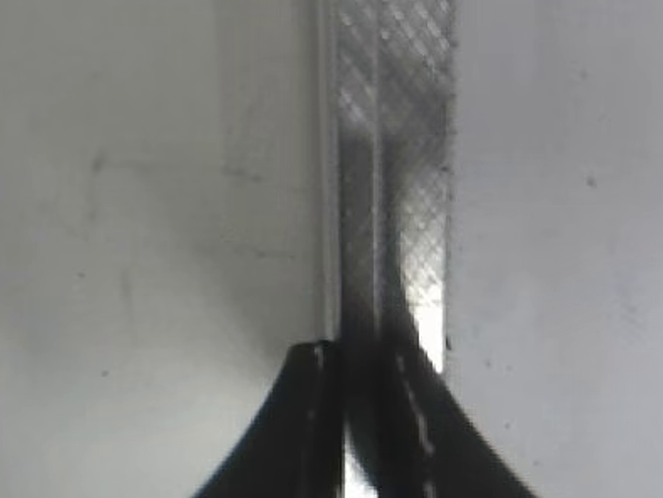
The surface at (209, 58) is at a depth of 101 millimetres.
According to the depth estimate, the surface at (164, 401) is 111 millimetres from the camera.
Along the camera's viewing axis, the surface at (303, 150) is 106 millimetres out.
